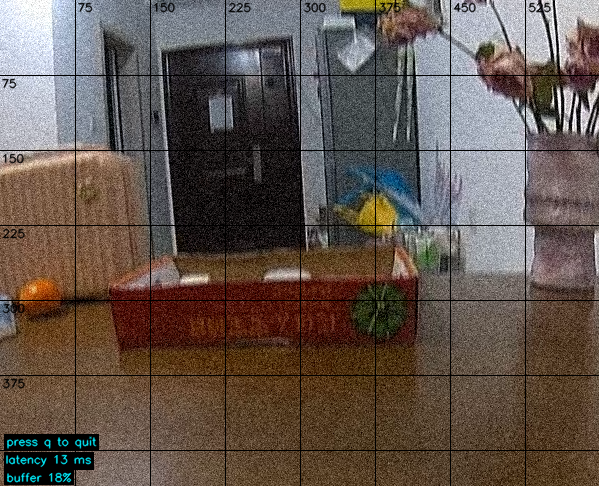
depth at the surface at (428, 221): 2.86 m
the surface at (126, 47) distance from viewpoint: 4.30 m
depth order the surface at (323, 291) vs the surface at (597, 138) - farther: the surface at (597, 138)
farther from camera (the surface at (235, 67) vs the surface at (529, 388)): the surface at (235, 67)
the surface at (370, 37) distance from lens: 3.33 m
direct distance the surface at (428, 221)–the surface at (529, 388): 2.46 m
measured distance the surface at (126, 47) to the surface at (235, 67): 1.11 m
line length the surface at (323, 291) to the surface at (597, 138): 0.52 m
